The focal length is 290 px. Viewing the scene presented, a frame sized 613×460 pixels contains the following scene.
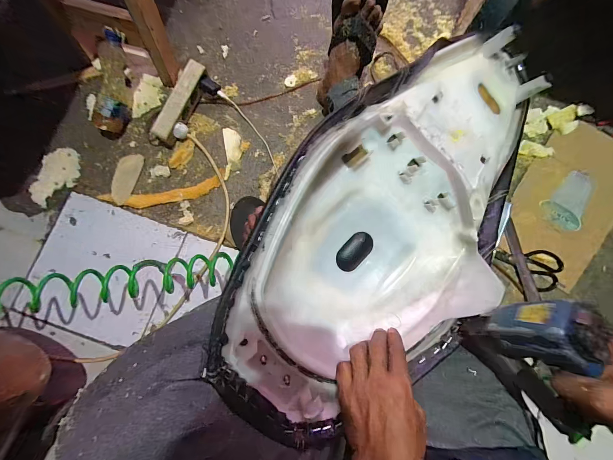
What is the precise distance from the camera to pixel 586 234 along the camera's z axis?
67.8 cm

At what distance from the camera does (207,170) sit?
684mm

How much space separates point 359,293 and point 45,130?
977 mm

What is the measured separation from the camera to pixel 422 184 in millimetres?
427

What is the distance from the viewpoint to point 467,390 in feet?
1.26

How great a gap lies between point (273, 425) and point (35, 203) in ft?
2.24

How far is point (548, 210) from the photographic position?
0.69 m

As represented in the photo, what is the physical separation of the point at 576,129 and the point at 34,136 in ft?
4.60

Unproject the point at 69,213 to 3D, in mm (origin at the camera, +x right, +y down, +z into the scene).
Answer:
(-527, -36, 636)

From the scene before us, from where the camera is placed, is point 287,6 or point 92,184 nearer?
point 92,184

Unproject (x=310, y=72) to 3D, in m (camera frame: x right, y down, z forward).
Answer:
(0.010, -0.398, 0.722)

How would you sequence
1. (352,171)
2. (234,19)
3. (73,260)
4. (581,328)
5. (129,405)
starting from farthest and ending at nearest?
(234,19)
(73,260)
(352,171)
(581,328)
(129,405)

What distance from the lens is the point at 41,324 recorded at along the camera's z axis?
0.61 m

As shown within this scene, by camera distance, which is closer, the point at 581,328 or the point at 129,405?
the point at 129,405

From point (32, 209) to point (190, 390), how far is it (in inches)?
24.94

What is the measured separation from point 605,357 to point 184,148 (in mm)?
768

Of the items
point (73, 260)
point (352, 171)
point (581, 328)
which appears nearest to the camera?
point (581, 328)

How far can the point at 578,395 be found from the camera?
0.28 metres

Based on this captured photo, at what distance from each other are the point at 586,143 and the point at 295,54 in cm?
75.1

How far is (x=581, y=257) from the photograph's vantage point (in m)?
0.67

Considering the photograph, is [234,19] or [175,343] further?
[234,19]

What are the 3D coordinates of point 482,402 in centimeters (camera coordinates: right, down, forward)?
(23.0, 22.6, 37.4)

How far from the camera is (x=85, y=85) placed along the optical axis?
689mm
